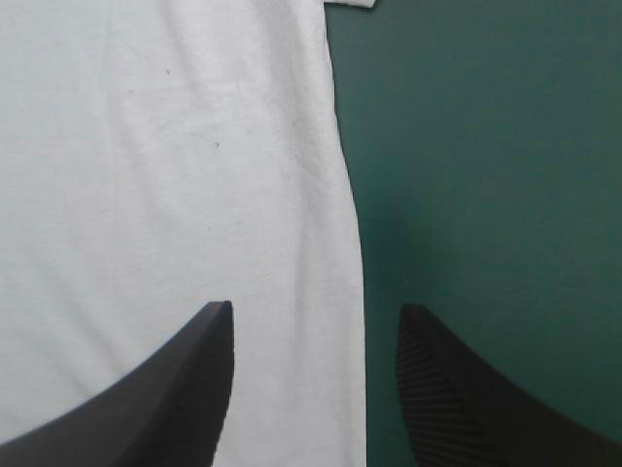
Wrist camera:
> From the camera's point of view, which is nearer: point (458, 400) or point (505, 256)?
point (458, 400)
> Estimate the distance between the camera and point (470, 330).
around 10.7 inches
> How far is point (563, 95) from where the picture was taken?
around 10.3 inches
> Give me the range from the camera to point (21, 274).
around 12.2 inches
> How far is point (340, 115) from me, looking through this camera?
around 11.0 inches
> Is it more than 26 inches from the camera to point (322, 273)?
no
